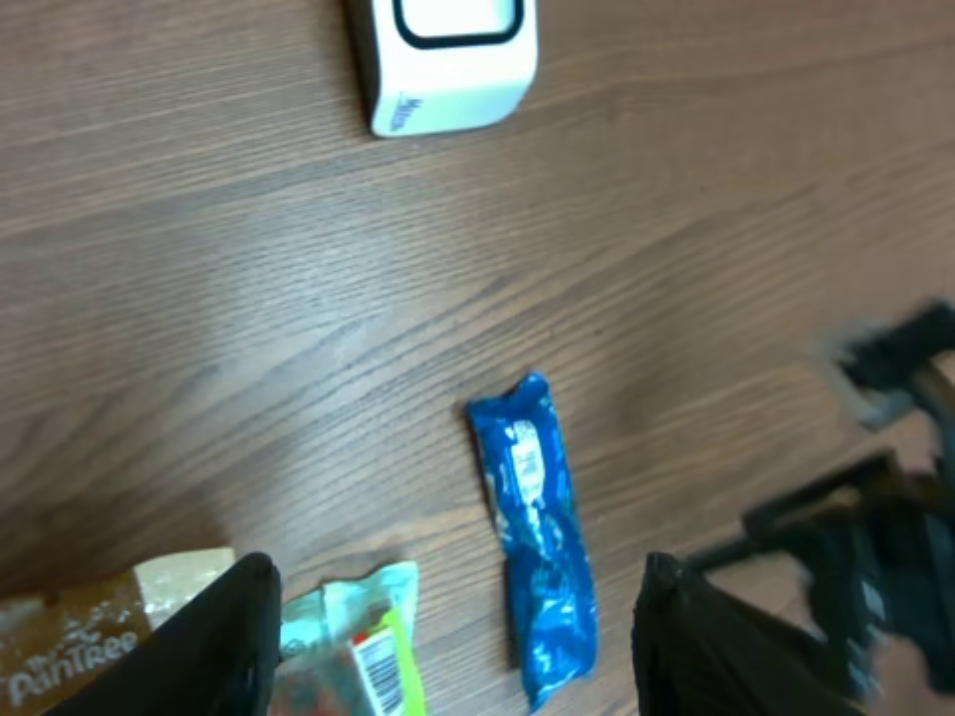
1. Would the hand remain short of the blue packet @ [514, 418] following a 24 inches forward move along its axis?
No
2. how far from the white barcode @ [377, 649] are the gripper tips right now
Estimated at 9.7 inches.
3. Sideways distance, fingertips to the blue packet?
It comes to 1.5 inches to the right.
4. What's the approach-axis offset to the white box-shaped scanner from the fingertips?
About 11.6 inches.
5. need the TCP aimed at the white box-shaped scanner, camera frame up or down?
Go up.
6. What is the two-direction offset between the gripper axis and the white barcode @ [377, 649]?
Move the gripper 1.4 inches to the left and 7.6 inches down.
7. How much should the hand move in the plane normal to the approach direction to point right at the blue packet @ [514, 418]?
The in-plane displacement from the gripper axis to the blue packet @ [514, 418] amounts to 1.5 inches to the right and 5.0 inches down.
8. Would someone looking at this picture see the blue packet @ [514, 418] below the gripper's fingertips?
No.
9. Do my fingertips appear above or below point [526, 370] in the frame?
In the frame, the fingertips are below point [526, 370].
